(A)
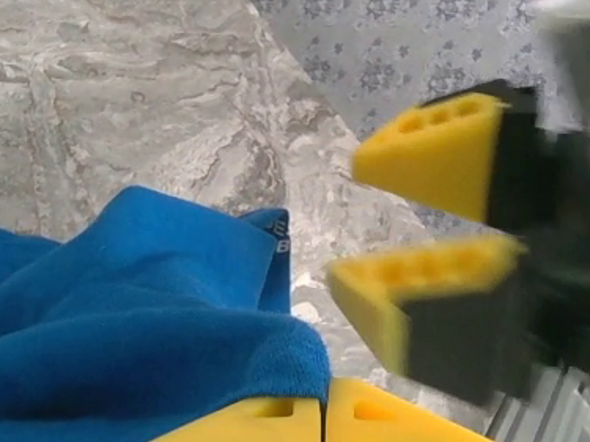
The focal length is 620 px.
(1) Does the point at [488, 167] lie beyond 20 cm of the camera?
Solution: yes
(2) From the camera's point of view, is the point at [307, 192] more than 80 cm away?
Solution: no
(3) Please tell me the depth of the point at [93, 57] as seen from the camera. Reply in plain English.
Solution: The depth is 52.4 cm.
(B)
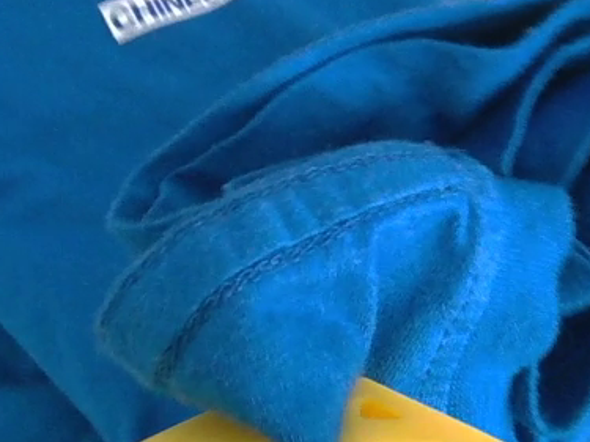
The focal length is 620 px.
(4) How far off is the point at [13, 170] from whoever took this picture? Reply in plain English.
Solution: About 18.4 cm from the camera.
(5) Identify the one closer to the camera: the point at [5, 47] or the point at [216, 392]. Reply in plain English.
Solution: The point at [216, 392] is nearer the lens.
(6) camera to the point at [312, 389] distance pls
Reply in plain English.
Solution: 7.0 cm.
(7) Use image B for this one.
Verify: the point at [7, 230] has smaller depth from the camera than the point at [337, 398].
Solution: no
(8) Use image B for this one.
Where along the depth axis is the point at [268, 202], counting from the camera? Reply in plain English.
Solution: Its depth is about 7.9 cm.
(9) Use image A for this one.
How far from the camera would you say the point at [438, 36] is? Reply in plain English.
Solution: About 67.4 cm from the camera.
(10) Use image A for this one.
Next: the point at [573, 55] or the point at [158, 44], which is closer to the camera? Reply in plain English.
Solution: The point at [573, 55] sits closer.
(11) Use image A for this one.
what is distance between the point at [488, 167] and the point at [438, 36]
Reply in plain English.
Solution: Approximately 47.6 cm.
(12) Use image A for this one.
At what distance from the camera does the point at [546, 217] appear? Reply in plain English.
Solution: It's about 25.1 cm away.
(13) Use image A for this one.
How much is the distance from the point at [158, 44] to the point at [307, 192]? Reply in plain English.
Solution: I get 20.1 cm.
